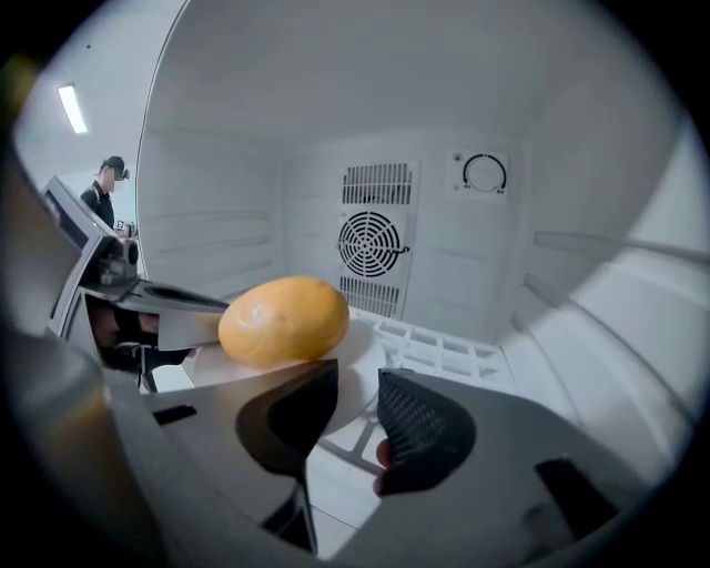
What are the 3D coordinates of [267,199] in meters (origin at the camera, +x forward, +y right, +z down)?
(0.234, -0.140, -0.130)

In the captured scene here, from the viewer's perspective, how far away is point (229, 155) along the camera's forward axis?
0.517 ft

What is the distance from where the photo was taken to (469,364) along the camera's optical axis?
0.421ft

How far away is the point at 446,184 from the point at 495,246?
82 millimetres

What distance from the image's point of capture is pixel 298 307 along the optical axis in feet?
0.317

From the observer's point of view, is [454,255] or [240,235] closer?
[454,255]

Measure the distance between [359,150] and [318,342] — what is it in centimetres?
21.4

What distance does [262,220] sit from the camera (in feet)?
0.778

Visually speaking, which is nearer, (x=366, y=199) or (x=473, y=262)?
(x=473, y=262)

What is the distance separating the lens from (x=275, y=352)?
8.9 centimetres

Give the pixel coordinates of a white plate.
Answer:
(362, 346)

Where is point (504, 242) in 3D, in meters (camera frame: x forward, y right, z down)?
(0.135, 0.151, -0.039)

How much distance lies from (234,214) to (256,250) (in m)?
0.065

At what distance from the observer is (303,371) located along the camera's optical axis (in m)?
0.091

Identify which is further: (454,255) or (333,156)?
(333,156)

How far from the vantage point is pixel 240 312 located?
9.8cm

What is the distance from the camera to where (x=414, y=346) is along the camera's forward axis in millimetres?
155

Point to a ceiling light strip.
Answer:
(74, 108)

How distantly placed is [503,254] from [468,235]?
42 millimetres
